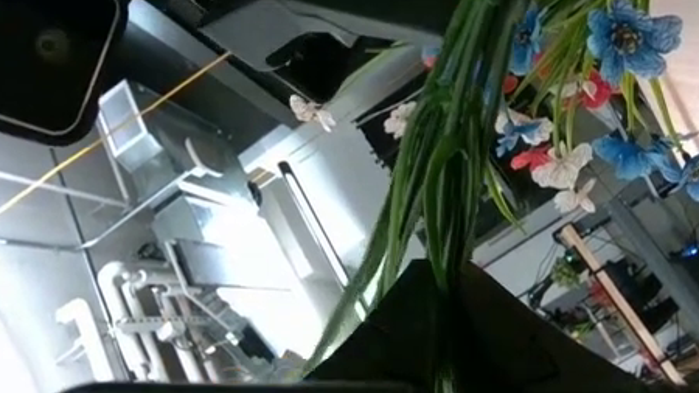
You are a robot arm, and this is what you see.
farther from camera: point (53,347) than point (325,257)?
no
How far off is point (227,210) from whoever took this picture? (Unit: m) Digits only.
3.40
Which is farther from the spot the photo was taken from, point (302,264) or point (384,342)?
point (302,264)
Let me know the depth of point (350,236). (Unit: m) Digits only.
3.30
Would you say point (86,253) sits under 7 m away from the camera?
yes
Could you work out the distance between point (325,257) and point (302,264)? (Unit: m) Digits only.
0.18
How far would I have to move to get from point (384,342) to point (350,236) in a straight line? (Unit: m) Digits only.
3.24
